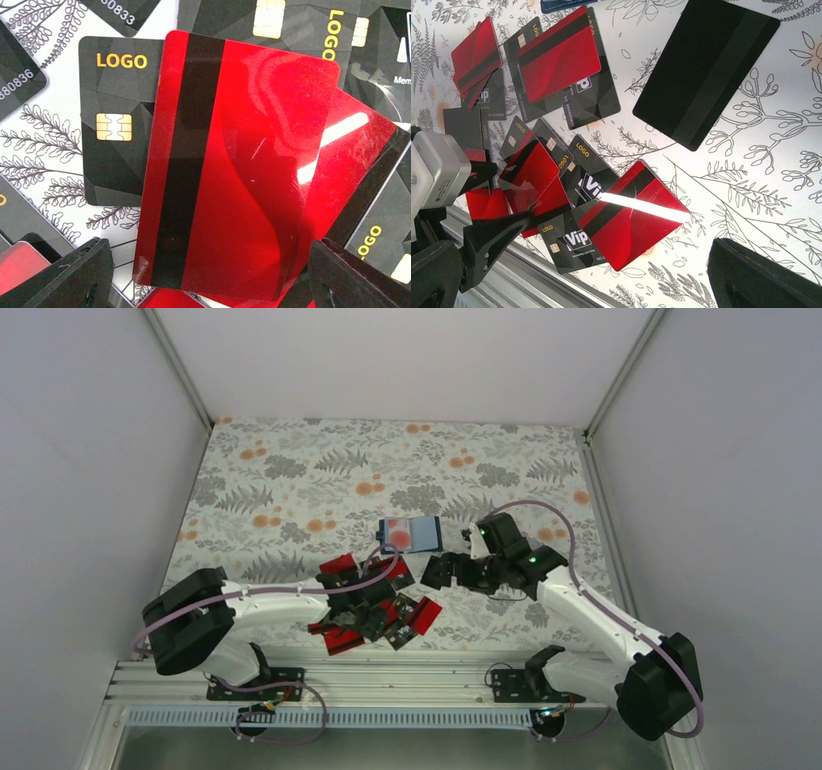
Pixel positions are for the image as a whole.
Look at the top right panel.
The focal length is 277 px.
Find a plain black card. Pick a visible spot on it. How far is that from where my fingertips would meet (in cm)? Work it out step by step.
Where the fingertips would meet: at (587, 254), depth ≈ 9.5 cm
Plain black card: at (706, 70), depth ≈ 17.0 cm
Ahead = object depth − fingertip depth = 17.0 − 9.5 = 7.5 cm
Right of the fingertips ≈ 7.6 cm
Down from the fingertips ≈ -8.7 cm
Straight-line distance = √(ahead² + right² + down²) = √(7.5² + 7.6² + (-8.7)²) = 13.8 cm
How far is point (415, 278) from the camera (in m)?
0.073
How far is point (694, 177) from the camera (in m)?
0.184
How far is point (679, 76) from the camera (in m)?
0.180
